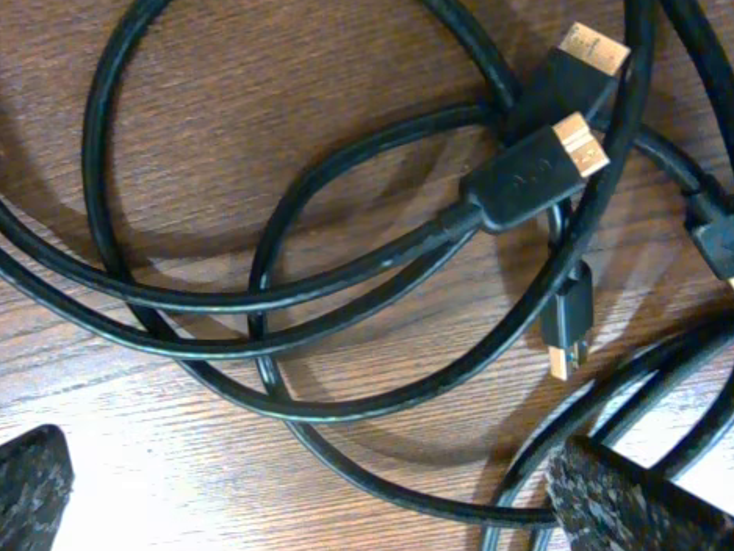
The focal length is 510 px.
point x=235, y=321 camera depth (inches) ... 5.7
camera range to point x=500, y=301 (inches) ... 5.8
point x=86, y=185 depth value (inches) ... 5.0
point x=215, y=307 range from camera (inches) ... 5.0
